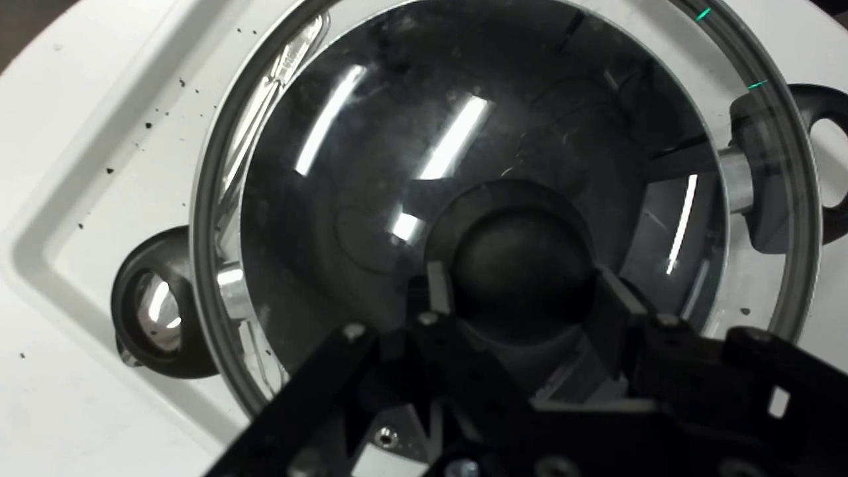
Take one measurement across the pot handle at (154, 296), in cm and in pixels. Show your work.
True size ≈ 7.2 cm
Edges: (143, 242), (171, 377)
Apparent size = √((171 − 143)² + (377 − 242)²) = 138 px
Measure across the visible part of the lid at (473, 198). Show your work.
True size ≈ 25.8 cm
Edges: (193, 211), (816, 184)
Apparent size = √((816 − 193)² + (211 − 184)²) = 624 px
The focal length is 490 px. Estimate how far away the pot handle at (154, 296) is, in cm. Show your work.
Distance = focal length × true size ÷ apparent size = 490 × 7.2 ÷ 138 = 25.6 cm
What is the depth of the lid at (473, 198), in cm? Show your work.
Distance = focal length × true size ÷ apparent size = 490 × 25.8 ÷ 624 = 20.3 cm
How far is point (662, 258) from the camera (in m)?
0.209
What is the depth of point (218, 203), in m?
0.205
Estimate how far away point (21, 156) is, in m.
0.370
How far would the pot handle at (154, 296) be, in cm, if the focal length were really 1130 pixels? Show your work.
Distance = focal length × true size ÷ apparent size = 1130 × 7.2 ÷ 138 = 59.0 cm
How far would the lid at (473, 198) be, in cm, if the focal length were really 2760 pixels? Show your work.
Distance = focal length × true size ÷ apparent size = 2760 × 25.8 ÷ 624 = 114.1 cm
